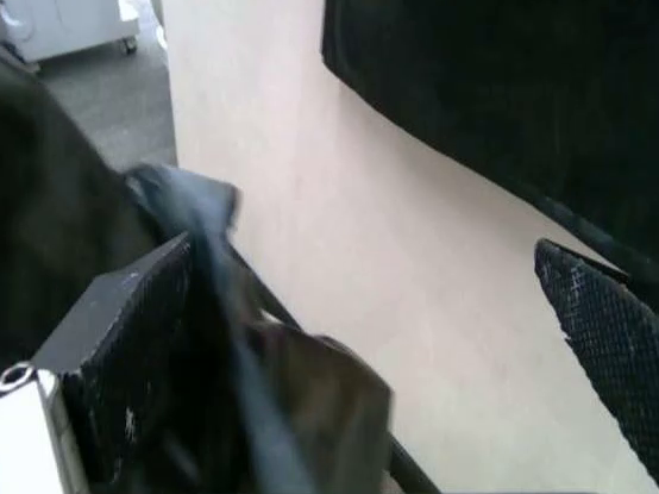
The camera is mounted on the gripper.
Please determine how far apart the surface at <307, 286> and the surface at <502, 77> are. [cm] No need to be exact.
Estimated: 38 centimeters.
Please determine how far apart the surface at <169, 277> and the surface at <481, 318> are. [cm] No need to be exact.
Estimated: 32 centimeters.
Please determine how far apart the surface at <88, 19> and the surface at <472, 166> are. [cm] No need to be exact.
Estimated: 121 centimeters.
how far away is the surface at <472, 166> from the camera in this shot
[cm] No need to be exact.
Close to 28 centimeters.
